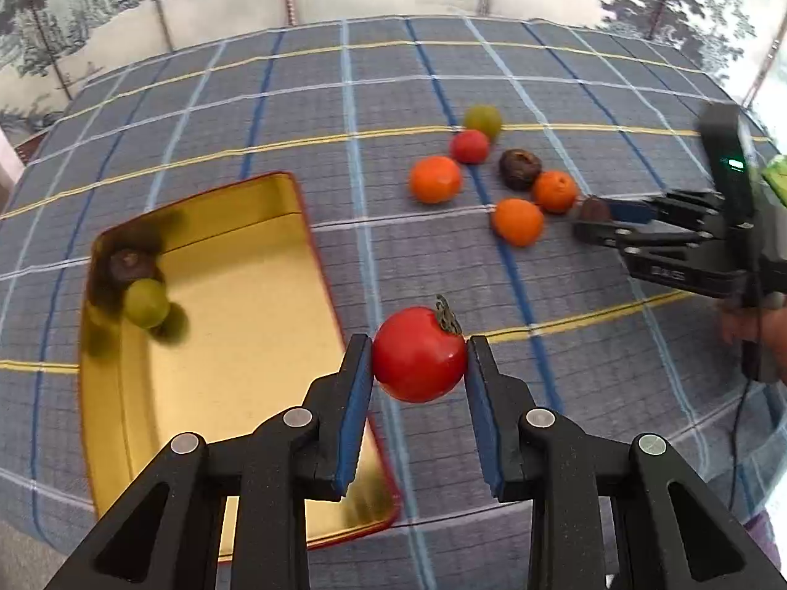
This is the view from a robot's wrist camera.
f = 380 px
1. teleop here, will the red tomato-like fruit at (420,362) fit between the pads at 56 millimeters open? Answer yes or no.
yes
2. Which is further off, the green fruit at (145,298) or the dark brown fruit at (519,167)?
the dark brown fruit
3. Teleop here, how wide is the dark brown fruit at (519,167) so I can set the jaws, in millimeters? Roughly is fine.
approximately 36 millimeters
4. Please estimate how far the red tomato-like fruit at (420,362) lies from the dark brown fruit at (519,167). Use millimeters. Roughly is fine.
approximately 242 millimeters
